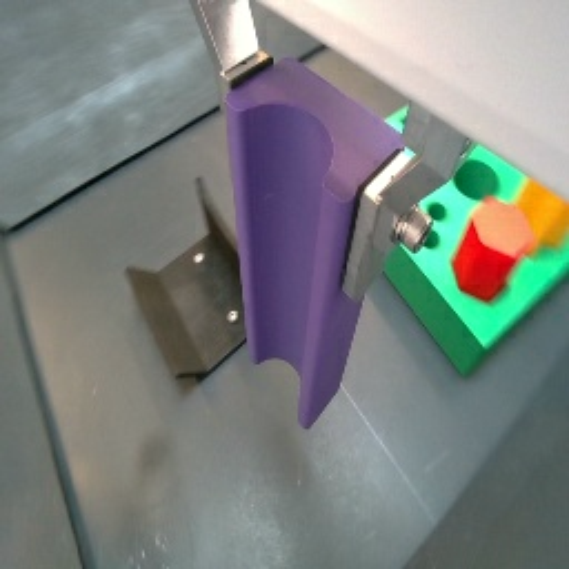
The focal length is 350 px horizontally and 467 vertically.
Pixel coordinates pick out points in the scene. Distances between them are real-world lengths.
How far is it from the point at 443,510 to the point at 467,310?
0.439ft

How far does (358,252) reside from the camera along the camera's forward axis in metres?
0.127

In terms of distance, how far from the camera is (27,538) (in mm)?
270

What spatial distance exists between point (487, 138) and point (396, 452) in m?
0.291

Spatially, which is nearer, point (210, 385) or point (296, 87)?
point (296, 87)

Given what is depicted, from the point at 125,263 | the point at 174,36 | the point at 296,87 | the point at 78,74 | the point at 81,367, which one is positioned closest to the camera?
the point at 296,87

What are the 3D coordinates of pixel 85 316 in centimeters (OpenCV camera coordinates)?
(-22.0, 2.6, 39.5)

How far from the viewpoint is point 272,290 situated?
0.207 meters

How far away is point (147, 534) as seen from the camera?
29.7 centimetres

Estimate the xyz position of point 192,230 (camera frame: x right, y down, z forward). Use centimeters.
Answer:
(-10.9, -5.4, 44.4)

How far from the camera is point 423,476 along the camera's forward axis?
306 mm

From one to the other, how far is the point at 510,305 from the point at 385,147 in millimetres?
269

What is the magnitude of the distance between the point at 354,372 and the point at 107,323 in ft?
0.898

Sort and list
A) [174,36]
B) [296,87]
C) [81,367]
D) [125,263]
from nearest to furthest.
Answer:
1. [296,87]
2. [81,367]
3. [125,263]
4. [174,36]

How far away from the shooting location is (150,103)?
1.667 feet

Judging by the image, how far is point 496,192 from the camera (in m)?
0.393

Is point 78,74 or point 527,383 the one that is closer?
point 527,383

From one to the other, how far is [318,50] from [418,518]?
56.6cm

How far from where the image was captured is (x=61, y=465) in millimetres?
325

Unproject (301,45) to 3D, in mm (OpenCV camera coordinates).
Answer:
(40, -312, 596)

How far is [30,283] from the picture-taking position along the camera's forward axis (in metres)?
0.419

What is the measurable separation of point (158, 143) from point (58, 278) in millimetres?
205

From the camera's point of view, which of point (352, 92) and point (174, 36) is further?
point (352, 92)
